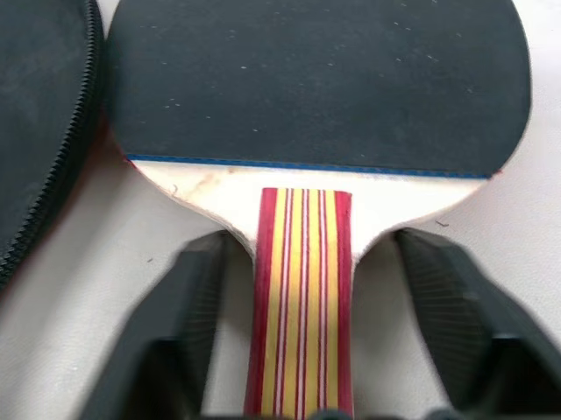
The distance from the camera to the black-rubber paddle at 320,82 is 11.5 cm.
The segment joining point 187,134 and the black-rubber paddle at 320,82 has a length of 4.7 cm.
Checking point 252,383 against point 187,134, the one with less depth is point 252,383.
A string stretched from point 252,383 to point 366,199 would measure 5.9 cm.
